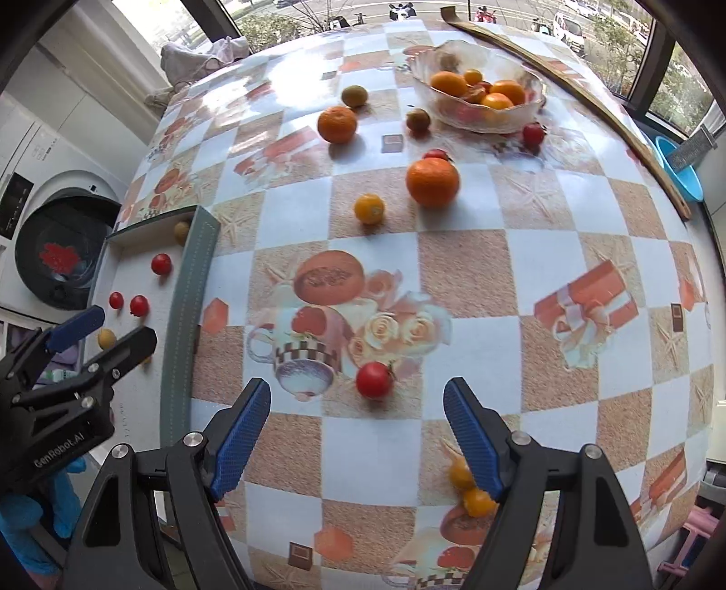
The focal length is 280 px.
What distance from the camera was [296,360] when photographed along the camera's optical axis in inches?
7.46

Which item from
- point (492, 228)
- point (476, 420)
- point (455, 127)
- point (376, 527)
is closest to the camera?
point (476, 420)

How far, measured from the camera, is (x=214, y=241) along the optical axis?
23.1 cm

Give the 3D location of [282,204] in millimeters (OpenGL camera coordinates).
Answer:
(-63, 91, -224)

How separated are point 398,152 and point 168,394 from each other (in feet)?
0.90

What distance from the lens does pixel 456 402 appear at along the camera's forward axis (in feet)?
0.33

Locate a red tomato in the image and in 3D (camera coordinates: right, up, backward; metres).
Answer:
(373, 380), at (0.010, -0.040, -0.155)

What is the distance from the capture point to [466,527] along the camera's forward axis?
0.13 m

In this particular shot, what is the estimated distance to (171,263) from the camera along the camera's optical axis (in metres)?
0.24

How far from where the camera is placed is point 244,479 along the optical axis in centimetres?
17.8

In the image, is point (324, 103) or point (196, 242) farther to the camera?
point (324, 103)

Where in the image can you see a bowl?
[476,118]

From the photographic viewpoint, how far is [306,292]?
0.20m

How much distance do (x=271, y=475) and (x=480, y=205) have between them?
0.835 feet

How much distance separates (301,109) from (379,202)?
187 mm

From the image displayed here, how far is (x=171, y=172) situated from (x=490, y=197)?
1.288ft

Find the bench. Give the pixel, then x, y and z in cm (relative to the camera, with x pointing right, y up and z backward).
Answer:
(567, 272), at (15.2, 2.7, -15.7)

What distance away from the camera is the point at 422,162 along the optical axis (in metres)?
0.17

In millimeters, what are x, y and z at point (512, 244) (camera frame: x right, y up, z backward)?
(110, 46, -171)
